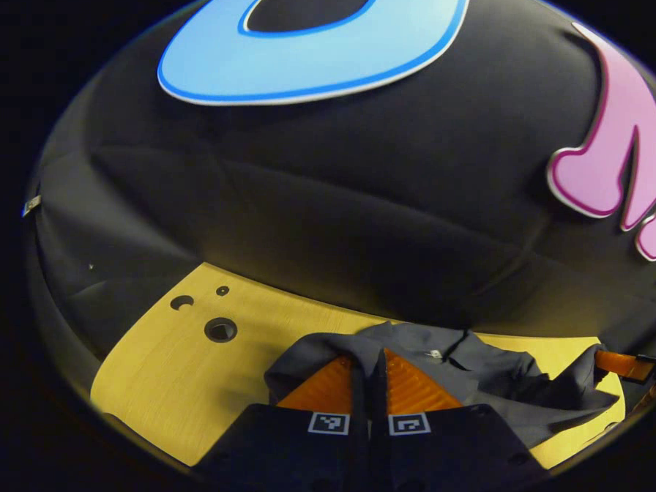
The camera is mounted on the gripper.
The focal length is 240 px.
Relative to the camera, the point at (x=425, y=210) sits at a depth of 18.6 centimeters.
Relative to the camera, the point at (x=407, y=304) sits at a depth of 30.7 centimeters.
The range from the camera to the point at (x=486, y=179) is 14.6 centimeters.
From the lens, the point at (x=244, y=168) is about 20.4 centimeters away.
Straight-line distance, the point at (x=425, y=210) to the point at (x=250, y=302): 33.3 centimeters.
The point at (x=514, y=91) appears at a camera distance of 8.9 centimeters.
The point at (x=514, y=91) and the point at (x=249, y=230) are 30.6 centimeters apart.
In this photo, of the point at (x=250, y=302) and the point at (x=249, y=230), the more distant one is the point at (x=250, y=302).
